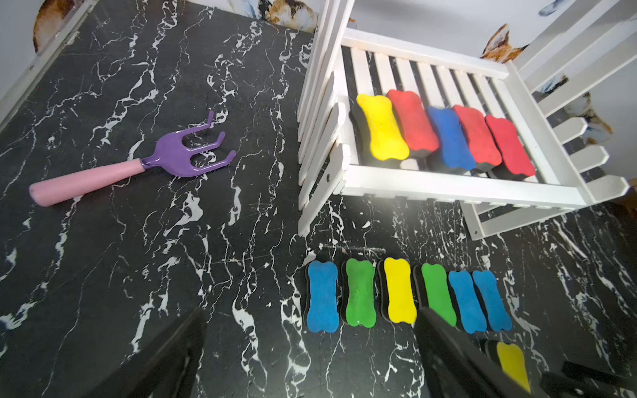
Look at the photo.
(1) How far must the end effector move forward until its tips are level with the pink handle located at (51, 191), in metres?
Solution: About 0.153 m.
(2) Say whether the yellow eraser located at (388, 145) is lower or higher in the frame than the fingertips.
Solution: Higher.
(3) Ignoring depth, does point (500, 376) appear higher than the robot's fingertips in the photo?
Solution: No.
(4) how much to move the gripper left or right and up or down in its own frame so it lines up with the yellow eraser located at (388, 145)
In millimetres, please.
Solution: 66 mm to the right / 37 mm up.
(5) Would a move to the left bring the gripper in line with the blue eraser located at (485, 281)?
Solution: No.
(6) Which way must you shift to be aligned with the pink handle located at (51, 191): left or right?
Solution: Left.
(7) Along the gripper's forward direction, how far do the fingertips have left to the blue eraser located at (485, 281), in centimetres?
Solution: About 16.5 cm.
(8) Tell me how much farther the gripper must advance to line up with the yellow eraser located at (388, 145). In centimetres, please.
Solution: About 12.6 cm.
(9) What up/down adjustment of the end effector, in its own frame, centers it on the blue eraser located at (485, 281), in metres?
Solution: 0.155 m down.
